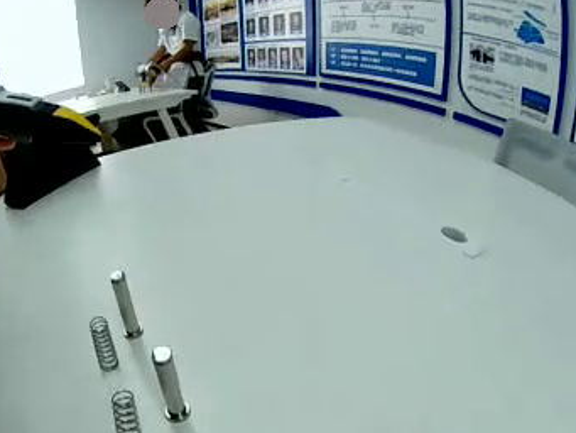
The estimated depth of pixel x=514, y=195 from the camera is 66.4 centimeters.
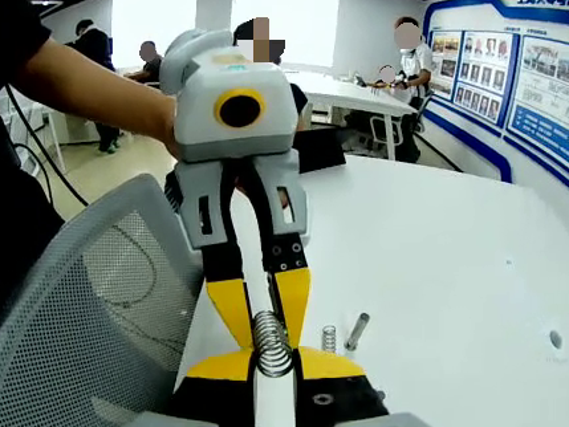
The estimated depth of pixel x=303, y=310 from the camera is 15.0 centimeters.
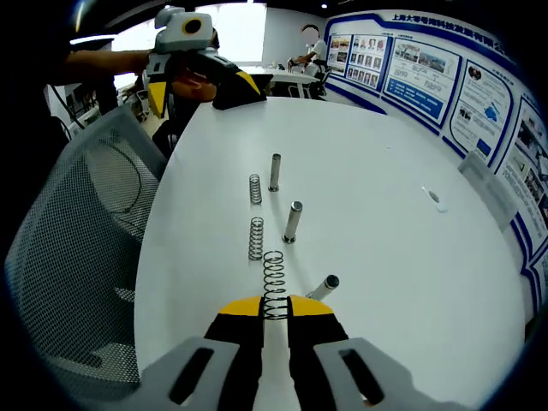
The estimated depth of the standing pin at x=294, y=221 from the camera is 18.7 centimeters.
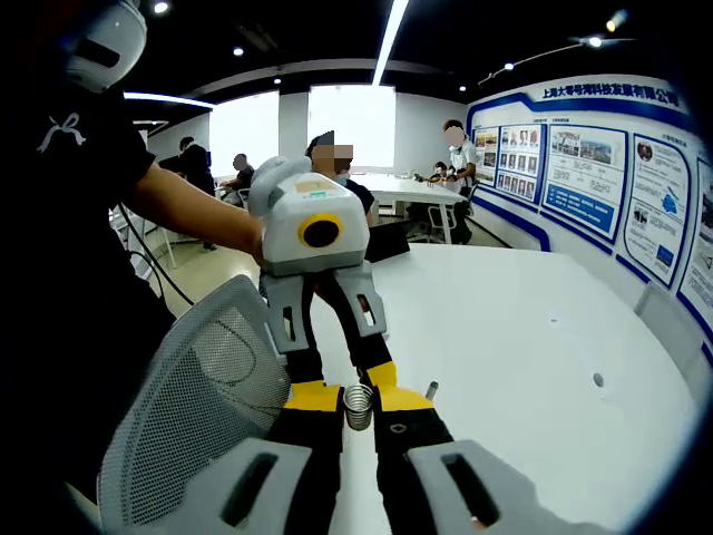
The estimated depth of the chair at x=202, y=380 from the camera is 21.9 centimeters.
